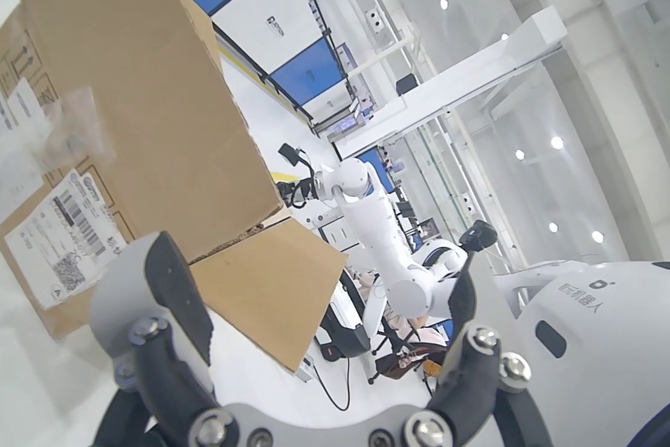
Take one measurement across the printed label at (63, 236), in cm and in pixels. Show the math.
Real span ≈ 7.7 cm
Edges: (44, 200), (90, 285)
Apparent span = √((90 - 44)² + (285 - 200)²) = 97 px
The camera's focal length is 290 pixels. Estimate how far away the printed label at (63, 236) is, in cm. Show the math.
Distance from the camera = focal length · real span / apparent span = 290 · 7.7 / 97 = 23.0 cm
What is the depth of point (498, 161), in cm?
615.5
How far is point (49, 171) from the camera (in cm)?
21.1
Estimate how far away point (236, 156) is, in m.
0.173
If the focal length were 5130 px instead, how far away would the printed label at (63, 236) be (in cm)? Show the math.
Distance from the camera = focal length · real span / apparent span = 5130 · 7.7 / 97 = 407.2 cm
